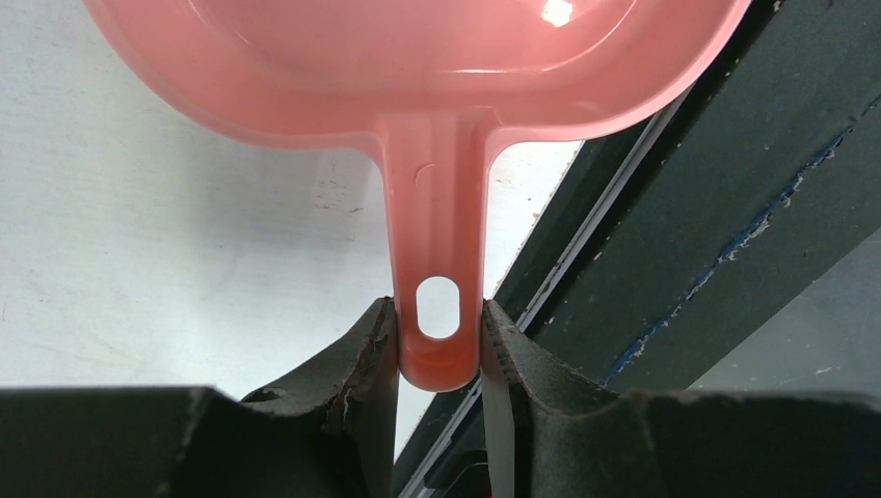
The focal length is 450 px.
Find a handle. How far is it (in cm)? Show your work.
Position in the image: (435, 165)
Edges: (391, 253), (483, 253)
Apparent span = 483 - 391 = 92 px
True span ~ 2.6 cm
Distance = focal length * true span / apparent span = 450 * 2.6 / 92 = 12.7 cm
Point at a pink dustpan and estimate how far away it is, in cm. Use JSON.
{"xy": [420, 82], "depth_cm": 12.6}
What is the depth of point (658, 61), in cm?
10.9
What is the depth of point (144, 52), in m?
0.096
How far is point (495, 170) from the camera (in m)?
0.159
